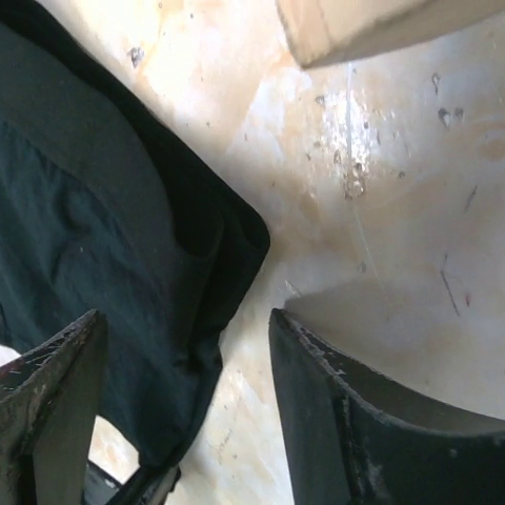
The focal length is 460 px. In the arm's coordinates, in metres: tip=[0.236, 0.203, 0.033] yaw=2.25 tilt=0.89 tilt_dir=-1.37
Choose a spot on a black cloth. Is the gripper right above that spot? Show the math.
Black cloth: pixel (127, 237)
Where the gripper would land: (196, 314)
Error right in the picture ≈ -0.034 m
Error up in the picture ≈ 0.017 m
Picture right, in the arm's axes = (cos(yaw), sin(yaw)) = (cos(2.25), sin(2.25)) = (-0.628, 0.778)
Picture up, in the arm's axes = (-sin(yaw), cos(yaw)) = (-0.778, -0.628)
Move = error right · picture right + error up · picture up = -0.034 · (-0.628, 0.778) + 0.017 · (-0.778, -0.628) = (0.008, -0.037) m
New position = tip + move = (0.236, 0.203) + (0.008, -0.037) = (0.244, 0.166) m
Distance to move = √(0.008² + (-0.037)²) = 0.038 m
Lined up (within 0.02 m)? 0.038 ≥ 0.02, so no
